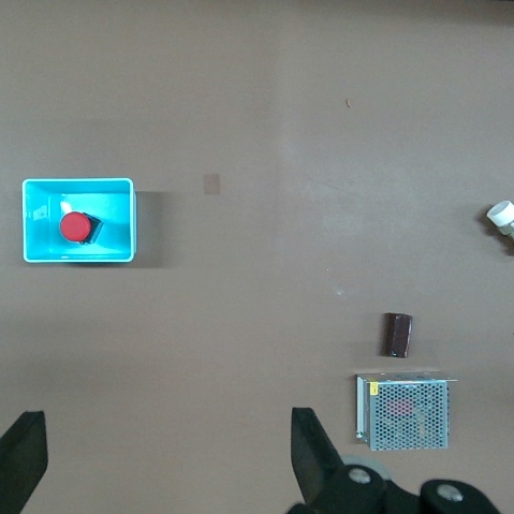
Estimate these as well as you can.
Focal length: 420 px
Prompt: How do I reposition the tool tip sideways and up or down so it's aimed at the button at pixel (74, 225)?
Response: left 5.8 in and up 3.0 in

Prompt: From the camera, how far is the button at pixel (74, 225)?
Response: about 20.9 in

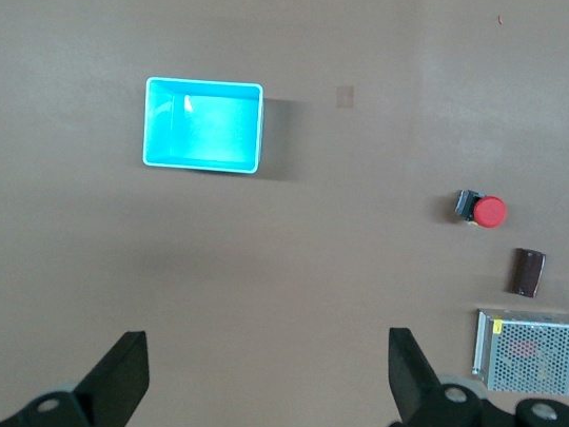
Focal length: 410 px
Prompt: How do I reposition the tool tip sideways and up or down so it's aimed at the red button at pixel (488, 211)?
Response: right 9.5 in and up 0.1 in

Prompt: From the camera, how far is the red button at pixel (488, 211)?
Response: about 19.3 in

